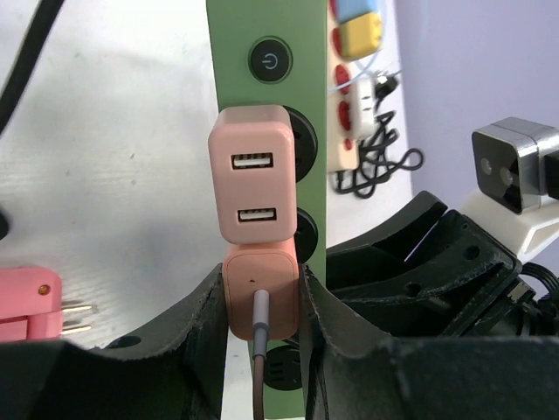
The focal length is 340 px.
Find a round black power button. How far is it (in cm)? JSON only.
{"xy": [271, 57], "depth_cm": 12.4}
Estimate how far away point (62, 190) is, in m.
0.21
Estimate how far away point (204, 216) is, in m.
0.29
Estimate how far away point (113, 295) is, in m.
0.23
